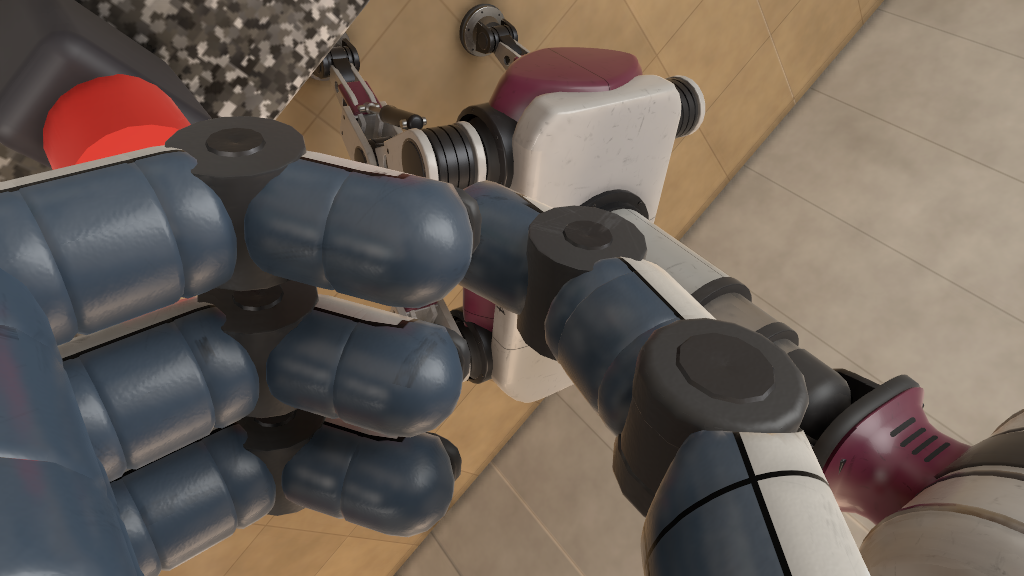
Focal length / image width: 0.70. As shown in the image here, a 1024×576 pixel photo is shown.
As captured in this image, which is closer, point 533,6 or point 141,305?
point 141,305

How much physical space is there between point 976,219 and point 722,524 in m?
2.094

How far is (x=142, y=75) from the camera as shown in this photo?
0.224 m

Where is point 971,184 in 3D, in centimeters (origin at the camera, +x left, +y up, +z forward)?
(-117.2, 26.4, 185.7)

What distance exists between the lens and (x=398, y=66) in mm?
1335

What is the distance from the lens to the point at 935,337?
177.3 centimetres

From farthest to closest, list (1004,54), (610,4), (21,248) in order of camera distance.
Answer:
(1004,54)
(610,4)
(21,248)

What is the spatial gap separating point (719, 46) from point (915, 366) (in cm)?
92.5

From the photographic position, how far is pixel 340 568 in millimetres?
2128

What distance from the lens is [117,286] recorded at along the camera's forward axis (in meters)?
0.076

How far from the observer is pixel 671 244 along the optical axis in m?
0.927

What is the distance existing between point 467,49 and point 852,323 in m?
1.217

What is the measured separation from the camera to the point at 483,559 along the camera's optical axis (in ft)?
7.166

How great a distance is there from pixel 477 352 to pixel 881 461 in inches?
22.81

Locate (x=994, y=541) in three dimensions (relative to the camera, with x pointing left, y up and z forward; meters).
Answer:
(-0.350, -0.184, 0.528)

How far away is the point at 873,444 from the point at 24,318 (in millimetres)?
761

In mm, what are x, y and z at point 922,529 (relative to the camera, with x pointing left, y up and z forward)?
(-322, -189, 570)

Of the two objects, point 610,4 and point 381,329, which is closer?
point 381,329

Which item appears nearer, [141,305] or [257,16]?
[141,305]

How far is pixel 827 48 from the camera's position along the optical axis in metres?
2.131

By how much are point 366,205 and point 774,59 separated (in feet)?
7.068

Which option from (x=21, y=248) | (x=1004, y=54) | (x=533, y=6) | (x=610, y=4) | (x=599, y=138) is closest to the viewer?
(x=21, y=248)

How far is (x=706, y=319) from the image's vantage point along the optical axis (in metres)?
0.101
